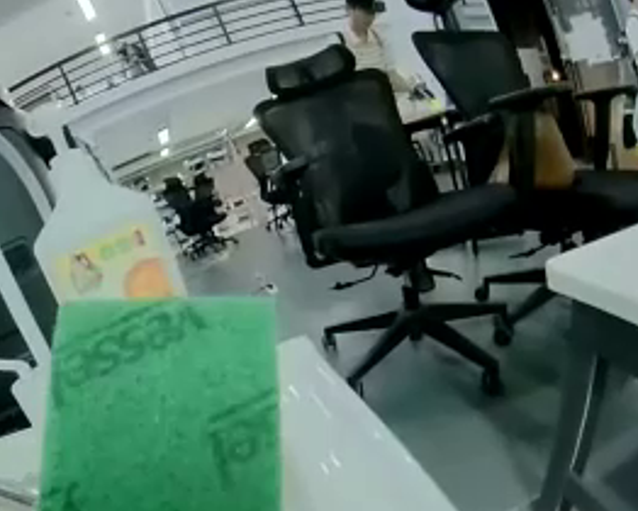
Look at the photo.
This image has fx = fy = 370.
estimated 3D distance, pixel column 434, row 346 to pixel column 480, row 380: 0.231 meters.
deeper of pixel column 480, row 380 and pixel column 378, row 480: Pixel column 480, row 380.
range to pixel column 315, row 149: 1.378 meters.
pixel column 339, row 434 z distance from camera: 0.281 meters.
